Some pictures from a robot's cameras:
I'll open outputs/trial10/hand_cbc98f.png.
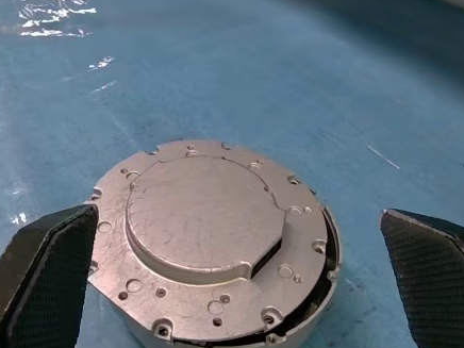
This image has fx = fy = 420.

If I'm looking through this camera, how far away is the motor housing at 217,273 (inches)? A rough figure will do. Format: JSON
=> {"estimate_in": 5}
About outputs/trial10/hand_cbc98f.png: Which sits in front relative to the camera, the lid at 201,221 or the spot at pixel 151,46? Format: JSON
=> {"estimate": "lid at 201,221"}
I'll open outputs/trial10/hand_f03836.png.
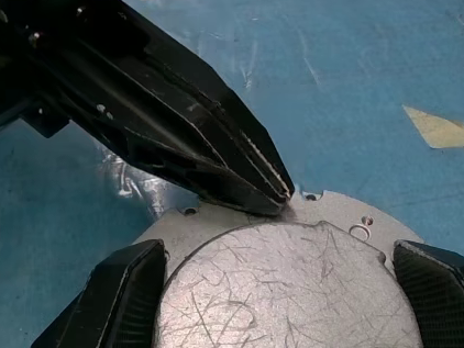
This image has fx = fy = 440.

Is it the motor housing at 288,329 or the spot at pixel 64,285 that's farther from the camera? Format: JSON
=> {"estimate": "spot at pixel 64,285"}
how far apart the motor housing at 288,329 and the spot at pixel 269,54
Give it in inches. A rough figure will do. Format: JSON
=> {"estimate_in": 7}
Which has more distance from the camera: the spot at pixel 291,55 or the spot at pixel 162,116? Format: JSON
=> {"estimate": "spot at pixel 291,55"}
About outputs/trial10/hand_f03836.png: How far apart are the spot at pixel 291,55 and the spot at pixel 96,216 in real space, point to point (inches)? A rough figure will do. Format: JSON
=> {"estimate_in": 5}
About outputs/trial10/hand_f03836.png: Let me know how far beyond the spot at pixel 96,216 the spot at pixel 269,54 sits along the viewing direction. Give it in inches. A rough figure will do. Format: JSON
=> {"estimate_in": 3}
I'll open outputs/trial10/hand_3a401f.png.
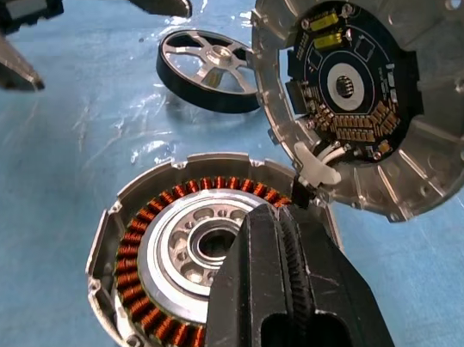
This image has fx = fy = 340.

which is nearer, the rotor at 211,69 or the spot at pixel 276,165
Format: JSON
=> {"estimate": "spot at pixel 276,165"}
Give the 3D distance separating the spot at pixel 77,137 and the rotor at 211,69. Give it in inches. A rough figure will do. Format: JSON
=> {"estimate_in": 4}
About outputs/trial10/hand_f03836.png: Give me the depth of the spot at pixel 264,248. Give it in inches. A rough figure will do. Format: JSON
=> {"estimate_in": 4}
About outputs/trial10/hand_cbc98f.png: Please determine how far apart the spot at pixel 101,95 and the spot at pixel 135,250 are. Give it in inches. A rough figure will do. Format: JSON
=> {"estimate_in": 7}
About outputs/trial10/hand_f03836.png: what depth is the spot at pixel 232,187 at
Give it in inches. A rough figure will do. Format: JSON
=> {"estimate_in": 4}
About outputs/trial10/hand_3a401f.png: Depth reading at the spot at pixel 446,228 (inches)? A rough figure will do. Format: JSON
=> {"estimate_in": 7}
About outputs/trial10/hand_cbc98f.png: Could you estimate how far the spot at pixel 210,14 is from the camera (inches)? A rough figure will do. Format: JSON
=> {"estimate_in": 15}
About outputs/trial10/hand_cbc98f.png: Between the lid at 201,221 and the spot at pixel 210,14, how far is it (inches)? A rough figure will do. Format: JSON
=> {"estimate_in": 12}
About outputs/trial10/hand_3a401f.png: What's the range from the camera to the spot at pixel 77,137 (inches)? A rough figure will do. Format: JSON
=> {"estimate_in": 9}
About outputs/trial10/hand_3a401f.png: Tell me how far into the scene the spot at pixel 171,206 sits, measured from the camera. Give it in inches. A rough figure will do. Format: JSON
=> {"estimate_in": 6}
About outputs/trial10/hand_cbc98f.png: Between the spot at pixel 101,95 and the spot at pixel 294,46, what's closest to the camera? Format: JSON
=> {"estimate": "spot at pixel 101,95"}
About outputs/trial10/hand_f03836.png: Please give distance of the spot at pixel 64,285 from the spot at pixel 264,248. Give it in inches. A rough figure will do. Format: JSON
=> {"estimate_in": 3}
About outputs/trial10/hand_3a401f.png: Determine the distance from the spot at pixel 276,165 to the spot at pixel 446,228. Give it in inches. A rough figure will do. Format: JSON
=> {"estimate_in": 4}
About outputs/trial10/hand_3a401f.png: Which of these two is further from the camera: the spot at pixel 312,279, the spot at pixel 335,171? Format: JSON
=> {"estimate": "spot at pixel 335,171"}
